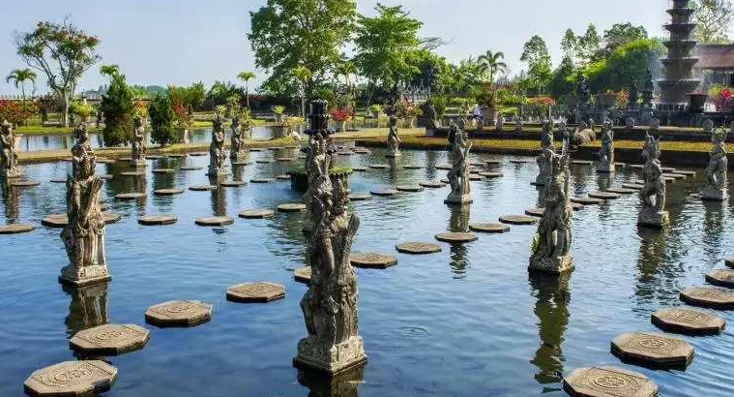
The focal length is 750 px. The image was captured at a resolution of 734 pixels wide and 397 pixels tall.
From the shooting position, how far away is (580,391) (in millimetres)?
8955

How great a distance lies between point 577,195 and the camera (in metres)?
25.1

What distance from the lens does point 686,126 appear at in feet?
166

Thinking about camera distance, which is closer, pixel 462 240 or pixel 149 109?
pixel 462 240

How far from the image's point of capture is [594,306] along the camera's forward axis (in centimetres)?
1264

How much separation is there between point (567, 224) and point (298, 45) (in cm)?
5760

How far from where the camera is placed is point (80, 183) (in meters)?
13.6

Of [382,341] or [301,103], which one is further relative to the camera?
[301,103]

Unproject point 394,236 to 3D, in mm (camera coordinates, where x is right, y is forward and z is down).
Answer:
(655, 18119, 921)

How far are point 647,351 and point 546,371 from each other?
150 centimetres

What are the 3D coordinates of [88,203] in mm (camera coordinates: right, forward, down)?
(-5055, 13697, 95)

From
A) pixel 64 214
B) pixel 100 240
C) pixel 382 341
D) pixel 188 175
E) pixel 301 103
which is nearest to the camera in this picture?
pixel 382 341

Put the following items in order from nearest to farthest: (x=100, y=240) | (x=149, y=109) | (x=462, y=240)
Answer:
1. (x=100, y=240)
2. (x=462, y=240)
3. (x=149, y=109)

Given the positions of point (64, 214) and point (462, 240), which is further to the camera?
point (64, 214)

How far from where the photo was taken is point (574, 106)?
70.7 metres

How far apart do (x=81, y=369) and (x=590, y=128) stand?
3891 cm

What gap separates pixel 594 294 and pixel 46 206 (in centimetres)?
1658

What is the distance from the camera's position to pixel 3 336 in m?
11.2

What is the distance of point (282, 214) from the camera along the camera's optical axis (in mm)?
21392

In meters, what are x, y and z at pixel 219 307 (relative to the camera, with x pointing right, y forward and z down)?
(-2.46, 12.56, 1.81)

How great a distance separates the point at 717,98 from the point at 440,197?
51.8 metres

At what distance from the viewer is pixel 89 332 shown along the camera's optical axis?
1104 cm

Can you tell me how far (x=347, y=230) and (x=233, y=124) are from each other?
27.8 meters
